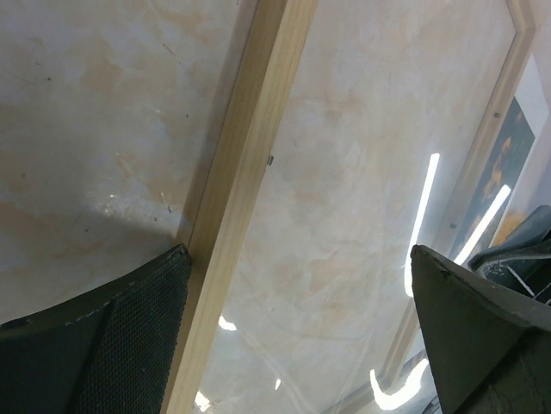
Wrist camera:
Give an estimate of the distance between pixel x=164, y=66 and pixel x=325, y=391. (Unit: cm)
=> 29.4 cm
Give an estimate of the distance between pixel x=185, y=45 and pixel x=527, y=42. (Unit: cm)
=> 39.8 cm
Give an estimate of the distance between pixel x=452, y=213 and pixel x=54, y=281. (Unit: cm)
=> 38.9 cm
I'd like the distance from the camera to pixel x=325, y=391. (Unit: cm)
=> 31.9 cm
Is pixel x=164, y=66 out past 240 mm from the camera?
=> Nope
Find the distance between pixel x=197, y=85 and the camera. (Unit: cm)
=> 13.5 cm
